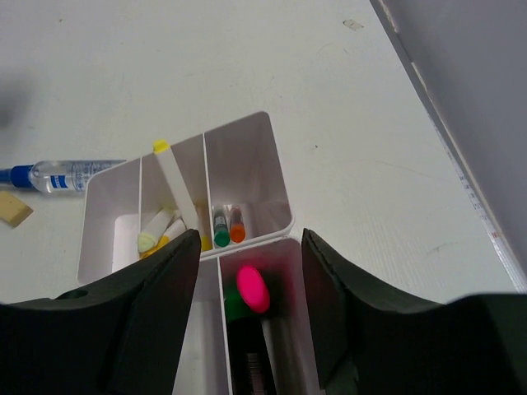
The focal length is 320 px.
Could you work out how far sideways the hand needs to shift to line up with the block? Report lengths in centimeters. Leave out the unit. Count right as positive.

-23

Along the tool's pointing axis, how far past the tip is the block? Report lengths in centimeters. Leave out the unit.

10

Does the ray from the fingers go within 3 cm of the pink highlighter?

no

